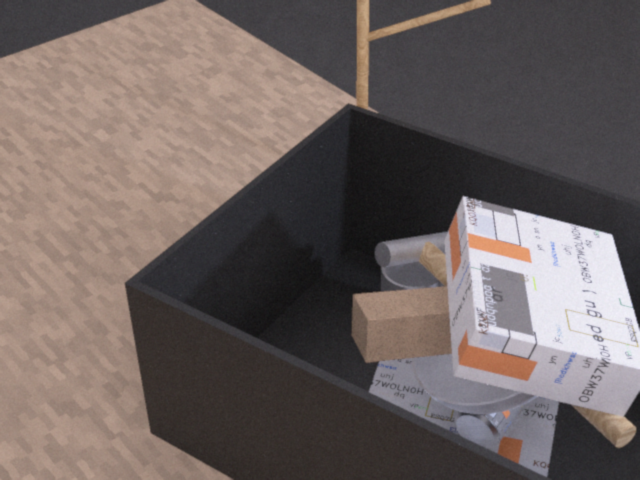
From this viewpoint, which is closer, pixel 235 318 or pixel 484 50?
pixel 235 318

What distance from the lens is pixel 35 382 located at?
125.1 cm

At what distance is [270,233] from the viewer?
4.062ft

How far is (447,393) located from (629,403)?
0.734 ft

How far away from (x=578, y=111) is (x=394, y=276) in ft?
5.637

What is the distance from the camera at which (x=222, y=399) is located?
3.479ft

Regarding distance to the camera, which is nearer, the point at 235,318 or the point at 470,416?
the point at 470,416

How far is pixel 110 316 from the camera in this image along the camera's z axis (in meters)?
1.338

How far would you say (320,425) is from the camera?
3.231 ft

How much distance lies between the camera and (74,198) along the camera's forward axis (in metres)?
1.535

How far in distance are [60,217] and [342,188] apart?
0.420m

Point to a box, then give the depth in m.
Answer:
[402, 324], 1.058 m

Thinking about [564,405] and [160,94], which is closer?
[564,405]

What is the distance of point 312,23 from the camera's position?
328.1 centimetres

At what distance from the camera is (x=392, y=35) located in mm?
3211

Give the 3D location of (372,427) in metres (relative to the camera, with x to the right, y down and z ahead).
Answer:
(0.046, 0.164, 0.940)

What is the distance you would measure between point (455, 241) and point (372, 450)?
9.67 inches

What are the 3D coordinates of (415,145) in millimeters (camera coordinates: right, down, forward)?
(113, -112, 1267)
